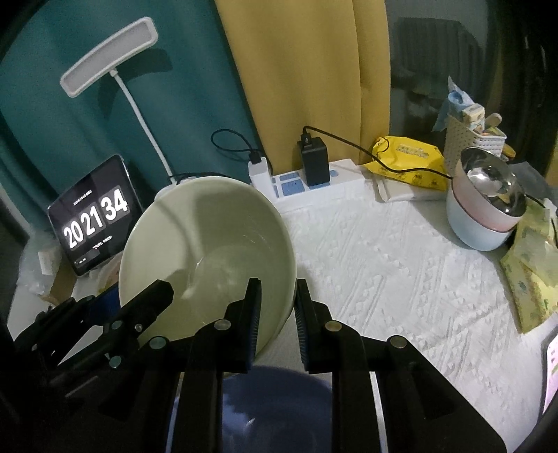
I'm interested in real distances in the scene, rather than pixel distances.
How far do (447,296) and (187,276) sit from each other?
282 millimetres

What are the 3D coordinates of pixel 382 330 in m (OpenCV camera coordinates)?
(0.114, 0.111, 0.192)

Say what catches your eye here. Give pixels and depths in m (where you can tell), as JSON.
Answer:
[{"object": "power strip", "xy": [314, 188], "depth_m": 0.327}, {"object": "yellow pack", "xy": [408, 164], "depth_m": 0.269}, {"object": "large pale green bowl", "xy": [209, 227], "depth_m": 0.156}, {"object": "textured table cover", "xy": [401, 279], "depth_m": 0.223}, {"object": "blue bowl", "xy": [279, 401]}]

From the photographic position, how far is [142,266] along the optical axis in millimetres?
132

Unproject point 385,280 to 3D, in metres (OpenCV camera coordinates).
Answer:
(0.131, 0.063, 0.229)

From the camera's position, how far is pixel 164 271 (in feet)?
0.481

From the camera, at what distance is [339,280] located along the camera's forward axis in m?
0.246

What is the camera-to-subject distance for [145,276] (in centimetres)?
13.2

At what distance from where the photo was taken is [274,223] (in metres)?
0.116

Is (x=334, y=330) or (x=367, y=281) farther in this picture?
(x=367, y=281)

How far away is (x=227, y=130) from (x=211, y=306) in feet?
0.947

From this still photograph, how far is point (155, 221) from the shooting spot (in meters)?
0.135

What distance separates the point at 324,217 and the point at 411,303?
176 millimetres

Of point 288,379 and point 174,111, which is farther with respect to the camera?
point 174,111

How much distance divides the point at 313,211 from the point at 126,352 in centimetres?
30.2

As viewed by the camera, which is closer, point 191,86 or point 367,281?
point 367,281

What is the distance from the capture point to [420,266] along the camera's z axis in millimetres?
224

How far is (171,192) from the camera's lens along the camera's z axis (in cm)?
13.1
